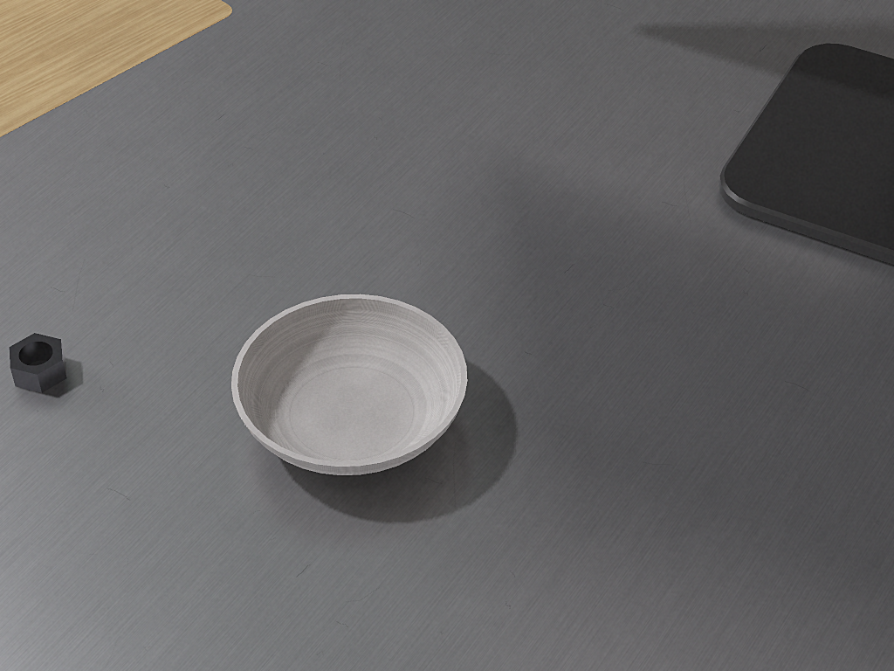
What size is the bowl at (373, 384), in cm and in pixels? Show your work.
Physical size ≈ 11.2 cm
Edges: (231, 384), (466, 384)
Apparent size = 466 − 231 = 235 px
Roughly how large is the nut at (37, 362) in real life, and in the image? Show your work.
Physical size ≈ 2.6 cm
Edges: (11, 366), (64, 359)
Apparent size = √((64 − 11)² + (366 − 359)²) = 53 px
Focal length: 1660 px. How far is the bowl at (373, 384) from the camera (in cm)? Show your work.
Depth = focal length × physical size ÷ apparent size = 1660 × 11.2 ÷ 235 = 79.1 cm
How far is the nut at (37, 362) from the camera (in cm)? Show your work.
Depth = focal length × physical size ÷ apparent size = 1660 × 2.6 ÷ 53 = 81.4 cm
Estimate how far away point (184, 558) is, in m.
0.758
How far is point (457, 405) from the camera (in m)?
0.783
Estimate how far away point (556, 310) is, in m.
0.871
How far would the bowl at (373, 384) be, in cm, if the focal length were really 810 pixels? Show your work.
Depth = focal length × physical size ÷ apparent size = 810 × 11.2 ÷ 235 = 38.6 cm
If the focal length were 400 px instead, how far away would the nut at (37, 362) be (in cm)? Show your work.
Depth = focal length × physical size ÷ apparent size = 400 × 2.6 ÷ 53 = 19.6 cm
